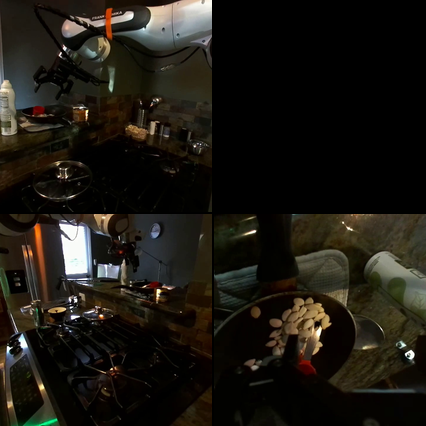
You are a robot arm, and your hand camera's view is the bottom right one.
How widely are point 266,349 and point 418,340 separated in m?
0.222

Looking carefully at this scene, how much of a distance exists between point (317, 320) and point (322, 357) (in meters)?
0.081

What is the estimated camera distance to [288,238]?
0.628 ft

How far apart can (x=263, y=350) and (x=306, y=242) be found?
0.164m

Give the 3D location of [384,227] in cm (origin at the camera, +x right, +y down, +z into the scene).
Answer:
(8.6, -12.4, 29.0)

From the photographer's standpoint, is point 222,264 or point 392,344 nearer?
point 222,264

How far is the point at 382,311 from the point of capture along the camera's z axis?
398 mm

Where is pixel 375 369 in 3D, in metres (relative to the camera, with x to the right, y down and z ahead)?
(0.136, 0.123, 0.532)

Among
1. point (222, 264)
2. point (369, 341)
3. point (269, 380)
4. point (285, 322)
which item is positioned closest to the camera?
point (269, 380)

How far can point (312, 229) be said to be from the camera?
253 mm

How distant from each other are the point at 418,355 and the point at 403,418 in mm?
85

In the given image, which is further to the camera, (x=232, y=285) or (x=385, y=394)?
(x=232, y=285)

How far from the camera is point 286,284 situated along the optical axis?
0.228 m

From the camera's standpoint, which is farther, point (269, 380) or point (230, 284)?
point (230, 284)

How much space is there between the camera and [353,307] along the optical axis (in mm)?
364

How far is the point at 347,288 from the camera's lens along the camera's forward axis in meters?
0.320

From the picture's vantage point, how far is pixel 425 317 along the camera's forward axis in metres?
0.235

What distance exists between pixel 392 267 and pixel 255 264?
172 millimetres

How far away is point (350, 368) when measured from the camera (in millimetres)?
482

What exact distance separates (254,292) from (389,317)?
266 millimetres

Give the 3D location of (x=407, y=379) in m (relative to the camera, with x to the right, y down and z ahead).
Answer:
(0.887, 0.605, 2.215)

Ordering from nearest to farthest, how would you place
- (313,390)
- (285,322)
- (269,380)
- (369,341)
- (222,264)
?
1. (313,390)
2. (269,380)
3. (222,264)
4. (285,322)
5. (369,341)

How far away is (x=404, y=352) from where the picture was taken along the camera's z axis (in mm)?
531
